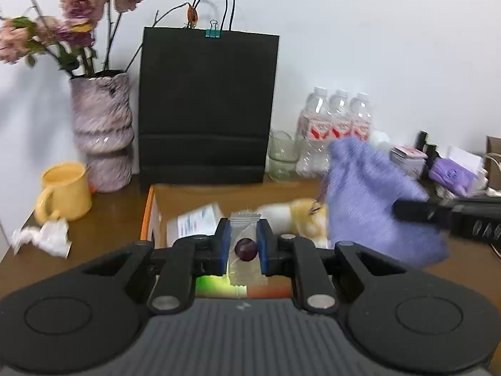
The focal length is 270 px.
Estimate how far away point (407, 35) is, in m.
0.604
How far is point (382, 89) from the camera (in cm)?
66.0
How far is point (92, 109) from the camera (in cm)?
42.3
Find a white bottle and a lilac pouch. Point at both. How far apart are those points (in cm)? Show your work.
White bottle: pixel (313, 124), depth ≈ 60.4 cm
Lilac pouch: pixel (445, 171), depth ≈ 58.3 cm
Difference across the image ≈ 41.3 cm
Depth difference = 60.4 - 58.3 = 2.1 cm
Distance = sqrt(difference across the image^2 + depth difference^2) = sqrt(41.3^2 + 2.1^2) = 41.4 cm
